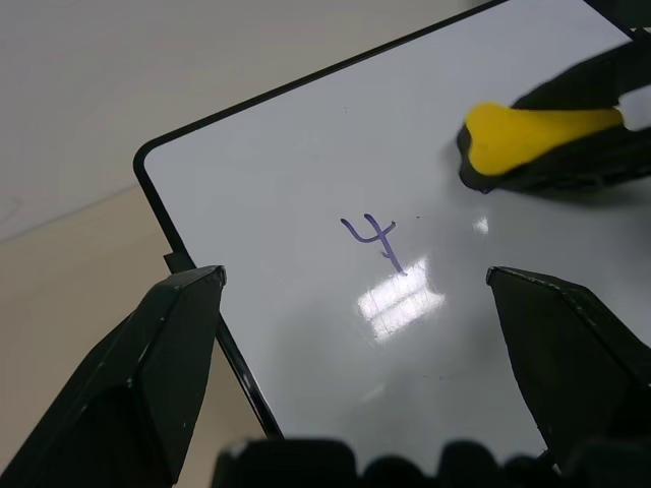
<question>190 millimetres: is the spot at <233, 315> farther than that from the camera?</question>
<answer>no</answer>
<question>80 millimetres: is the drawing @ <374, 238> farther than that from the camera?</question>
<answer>yes</answer>
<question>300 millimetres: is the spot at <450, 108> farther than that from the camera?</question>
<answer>no</answer>
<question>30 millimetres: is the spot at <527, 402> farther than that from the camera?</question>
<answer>yes</answer>
